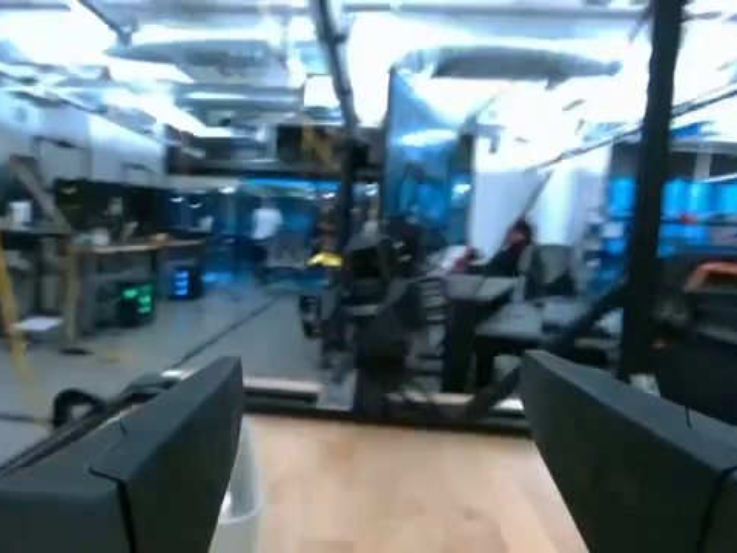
In this photo, of pixel (x=137, y=347) and pixel (x=131, y=292), the more distant one is pixel (x=131, y=292).
Taking depth into account, pixel (x=473, y=324) and pixel (x=131, y=292) are 14 ft apart.
Looking at pixel (x=77, y=283) and pixel (x=473, y=324), the one further back is pixel (x=77, y=283).
The range from the camera to pixel (x=524, y=99) is 16 ft.
The Euclidean distance from pixel (x=524, y=99) to pixel (x=137, y=347) measures 14 ft.
From the viewpoint of this photo, pixel (x=608, y=106) is 16 ft away.
Pixel (x=269, y=334) is at a depth of 15 ft.
The distance of pixel (x=269, y=334) from pixel (x=608, y=106) is about 12 ft.
